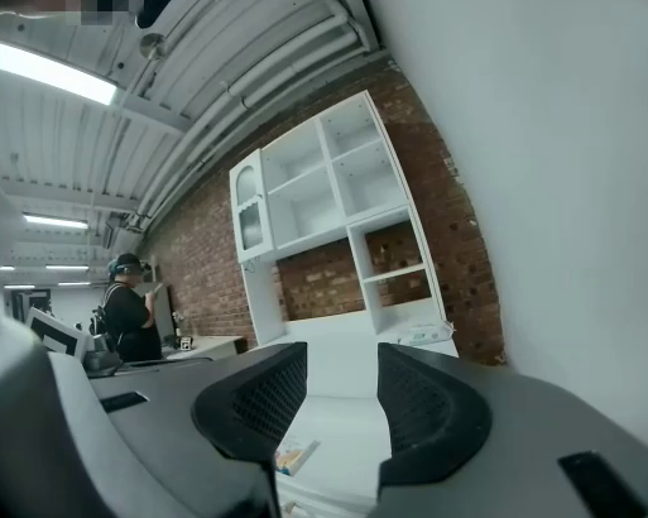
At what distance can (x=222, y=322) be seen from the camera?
5.515 ft

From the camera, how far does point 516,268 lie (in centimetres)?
50.8

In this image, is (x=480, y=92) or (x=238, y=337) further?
(x=238, y=337)

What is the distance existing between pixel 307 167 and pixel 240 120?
2.891 ft

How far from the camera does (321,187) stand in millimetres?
1049

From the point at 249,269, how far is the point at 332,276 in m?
0.494

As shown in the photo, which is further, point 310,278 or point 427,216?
point 310,278

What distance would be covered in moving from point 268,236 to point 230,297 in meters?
0.939

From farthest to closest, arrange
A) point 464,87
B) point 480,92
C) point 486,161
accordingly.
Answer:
point 486,161 → point 464,87 → point 480,92

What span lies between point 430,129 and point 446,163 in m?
0.241

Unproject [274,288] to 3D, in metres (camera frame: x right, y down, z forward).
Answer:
(-0.326, 0.197, 1.255)

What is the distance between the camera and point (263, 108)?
1.272 metres

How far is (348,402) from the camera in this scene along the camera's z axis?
0.463 metres

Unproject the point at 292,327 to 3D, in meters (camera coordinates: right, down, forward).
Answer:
(-0.206, 0.440, 1.196)

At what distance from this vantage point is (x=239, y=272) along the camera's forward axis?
5.048ft

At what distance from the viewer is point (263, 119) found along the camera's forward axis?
1.445 metres

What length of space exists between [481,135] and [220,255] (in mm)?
1956

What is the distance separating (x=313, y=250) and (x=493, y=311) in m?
1.079

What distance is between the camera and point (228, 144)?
5.297 feet

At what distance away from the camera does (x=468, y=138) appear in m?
0.557

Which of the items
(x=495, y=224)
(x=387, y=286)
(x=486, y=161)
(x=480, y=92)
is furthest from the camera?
(x=387, y=286)

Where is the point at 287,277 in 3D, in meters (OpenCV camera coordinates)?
(-0.253, 0.126, 1.313)

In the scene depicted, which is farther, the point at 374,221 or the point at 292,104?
the point at 292,104
